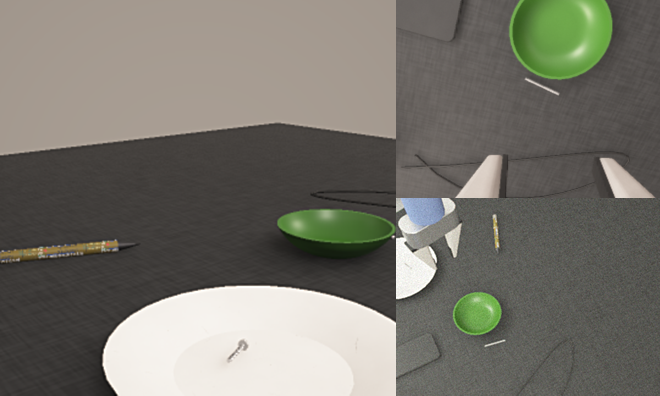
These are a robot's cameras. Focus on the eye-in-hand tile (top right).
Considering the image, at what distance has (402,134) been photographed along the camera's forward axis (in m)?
0.381

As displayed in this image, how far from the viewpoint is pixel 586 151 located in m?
0.403

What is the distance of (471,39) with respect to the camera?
32.1 cm

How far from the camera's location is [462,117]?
371mm

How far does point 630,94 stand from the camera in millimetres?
361

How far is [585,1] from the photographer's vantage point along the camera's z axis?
29.4 centimetres

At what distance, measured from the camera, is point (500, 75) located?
0.344m

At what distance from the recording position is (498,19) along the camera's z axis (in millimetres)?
310
